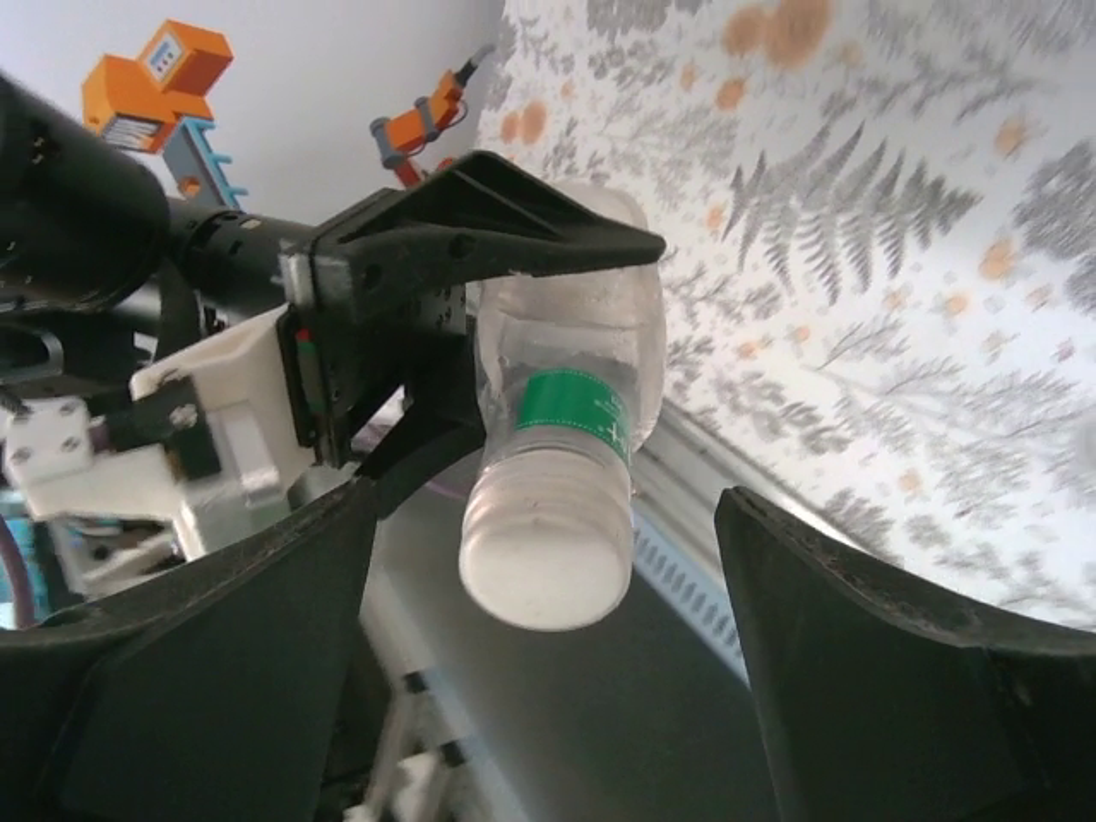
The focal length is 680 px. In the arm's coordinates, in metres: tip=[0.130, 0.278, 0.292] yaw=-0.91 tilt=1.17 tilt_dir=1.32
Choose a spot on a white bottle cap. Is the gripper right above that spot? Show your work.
White bottle cap: pixel (545, 565)
Where the gripper would land: (543, 494)
Offset right in the picture ~ 0.002 m
Offset up in the picture ~ -0.015 m
Picture right, in the arm's axes = (cos(yaw), sin(yaw)) = (cos(-0.91), sin(-0.91)) = (0.614, -0.790)
Picture up, in the arm's axes = (-sin(yaw), cos(yaw)) = (0.790, 0.614)
Move = offset right * picture right + offset up * picture up = 0.002 * (0.614, -0.790) + (-0.015) * (0.790, 0.614) = (-0.011, -0.011) m
Goal = tip + move = (0.130, 0.278) + (-0.011, -0.011) = (0.119, 0.267) m
Distance to move = sqrt((-0.011)**2 + (-0.011)**2) = 0.016 m
Lined up (within 0.02 m)? 0.016 < 0.02, so yes
